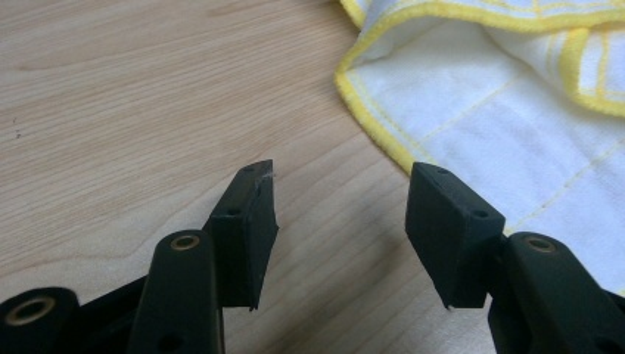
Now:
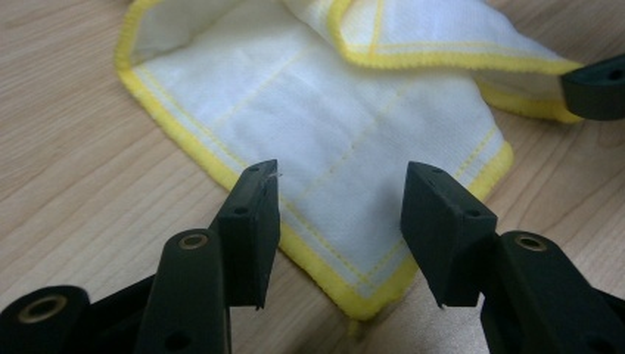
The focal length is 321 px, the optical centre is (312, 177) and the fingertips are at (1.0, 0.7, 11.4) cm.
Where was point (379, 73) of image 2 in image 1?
[604, 118]
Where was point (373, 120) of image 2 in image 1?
[589, 163]
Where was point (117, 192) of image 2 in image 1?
[331, 189]
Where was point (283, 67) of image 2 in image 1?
[490, 94]
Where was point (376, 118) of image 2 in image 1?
[593, 162]
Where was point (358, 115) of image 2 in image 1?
[573, 156]
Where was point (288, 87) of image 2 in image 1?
[499, 116]
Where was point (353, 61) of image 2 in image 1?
[585, 103]
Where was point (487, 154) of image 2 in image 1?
out of view
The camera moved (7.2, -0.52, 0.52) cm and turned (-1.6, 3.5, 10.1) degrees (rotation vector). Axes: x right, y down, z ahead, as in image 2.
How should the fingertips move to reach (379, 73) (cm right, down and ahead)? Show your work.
Same point in image 1: (604, 118)
Lens distortion: small
With the camera's turn undone = (604, 118) rotated by (1.6, -3.5, -10.1) degrees = (557, 65)
Parallax in x = 557 − 379 = 178 px
Pixels from centre = 557 − 312 = 245 px
Depth = (focal length × move right − pixels from centre × move ahead) ÷ parallax = (321 × 7.2 − 245 × 0.52) ÷ 178 = (2311.2 − 127.4) ÷ 178 = 2183.8 ÷ 178 = 12.3 cm
Right of the camera = (x − centre x) × depth ÷ focal length = (379 − 312) × 12.3 ÷ 321 = 2.6 cm
Down from the camera = (y − centre y) × depth ÷ focal length = (73 − 177) × 12.3 ÷ 321 = -4.0 cm
Offset = (right, down, depth) − fingertips = (2.6, -4.0, 12.3) − (1.0, 0.7, 11.4) = (1.6, -4.7, 0.9) cm
Would closing now pinch that exact spot? no
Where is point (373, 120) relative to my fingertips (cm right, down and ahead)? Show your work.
Same point in image 1: (589, 163)
Lens distortion: small
With the camera's turn undone = (589, 163) rotated by (1.6, -3.5, -10.1) degrees = (550, 110)
Parallax in x = 550 − 373 = 177 px
Pixels from centre = 550 − 312 = 238 px
Depth = (focal length × move right − pixels from centre × move ahead) ÷ parallax = (321 × 7.2 − 238 × 0.52) ÷ 177 = (2311.2 − 123.76) ÷ 177 = 2187.44 ÷ 177 = 12.4 cm
Right of the camera = (x − centre x) × depth ÷ focal length = (373 − 312) × 12.4 ÷ 321 = 2.4 cm
Down from the camera = (y − centre y) × depth ÷ focal length = (120 − 177) × 12.4 ÷ 321 = -2.2 cm
Offset = (right, down, depth) − fingertips = (2.4, -2.2, 12.4) − (1.0, 0.7, 11.4) = (1.4, -2.9, 1.0) cm
Would closing now pinch that exact spot? no
